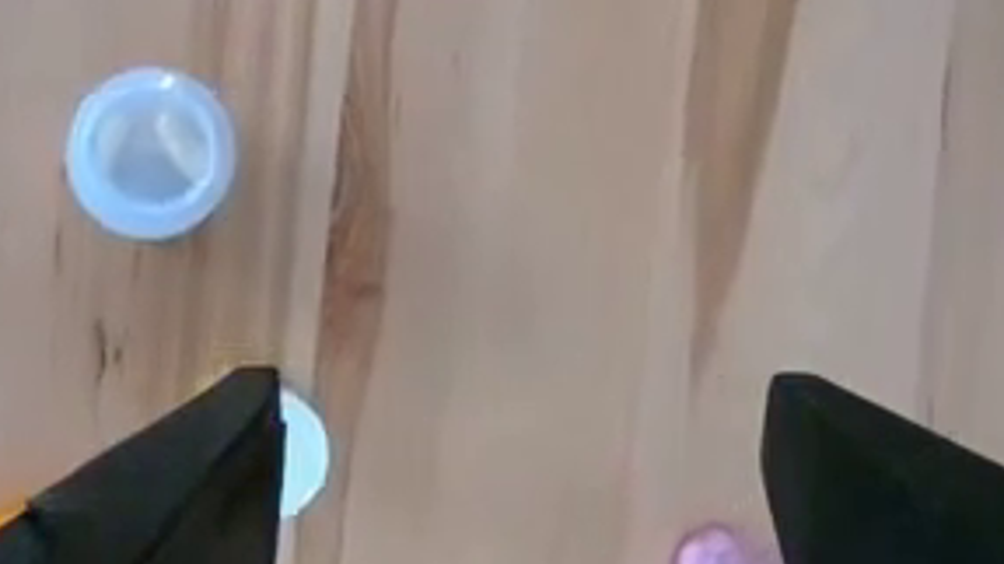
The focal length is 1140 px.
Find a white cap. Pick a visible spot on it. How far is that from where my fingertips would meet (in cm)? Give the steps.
Where the fingertips would meet: pixel (549, 428), depth ~ 11.0 cm
White cap: pixel (152, 131), depth ~ 21.1 cm
Forward = object depth - fingertip depth = 21.1 - 11.0 = 10.1 cm
Right of the fingertips ~ -6.5 cm
Down from the fingertips ~ -3.7 cm
Total distance = sqrt(forward**2 + right**2 + down**2) = sqrt(10.1**2 + (-6.5)**2 + (-3.7)**2) = 12.6 cm
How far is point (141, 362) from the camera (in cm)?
26.6
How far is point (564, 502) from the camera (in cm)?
29.4
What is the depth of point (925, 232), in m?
0.325
